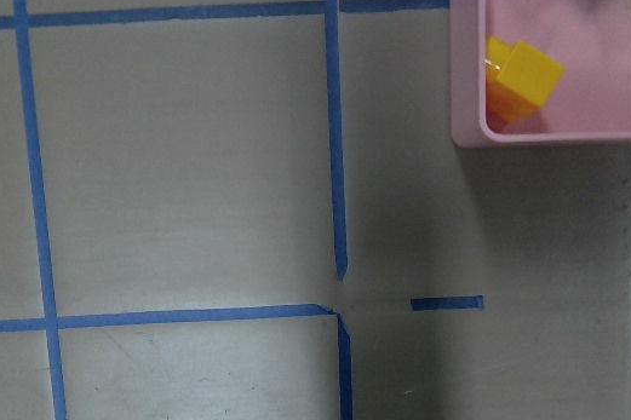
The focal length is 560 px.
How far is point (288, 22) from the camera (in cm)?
43.6
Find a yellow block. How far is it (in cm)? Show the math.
Position in the image: (521, 75)
Edges: (492, 111), (531, 46)
Size in the image = sqrt((531 - 492)^2 + (111 - 46)^2) = 76 px
Real size ≈ 5.6 cm
Distance from the camera = focal length * real size / size in the image = 560 * 5.6 / 76 = 41.3 cm
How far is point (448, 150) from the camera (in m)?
0.45
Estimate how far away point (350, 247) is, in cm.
45.7
